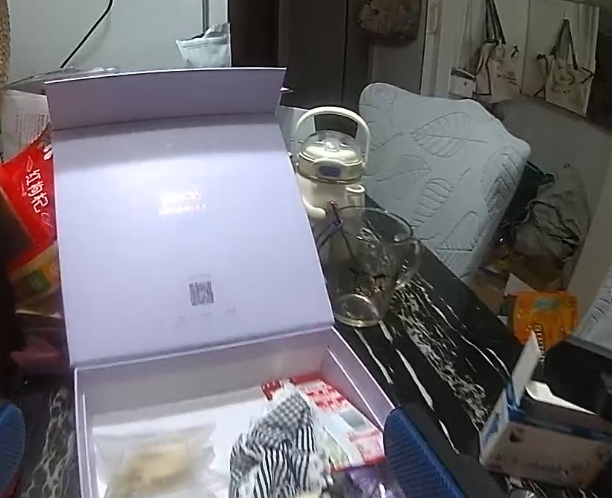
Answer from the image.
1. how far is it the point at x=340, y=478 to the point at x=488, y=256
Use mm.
They're about 1949 mm apart.
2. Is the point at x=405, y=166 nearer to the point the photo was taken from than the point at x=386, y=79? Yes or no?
Yes
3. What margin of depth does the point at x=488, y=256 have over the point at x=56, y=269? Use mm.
About 1694 mm further away.
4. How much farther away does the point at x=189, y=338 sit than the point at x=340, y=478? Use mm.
77 mm behind.
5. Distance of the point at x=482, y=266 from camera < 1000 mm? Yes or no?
No
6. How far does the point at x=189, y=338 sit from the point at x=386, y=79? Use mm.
It's about 2301 mm.
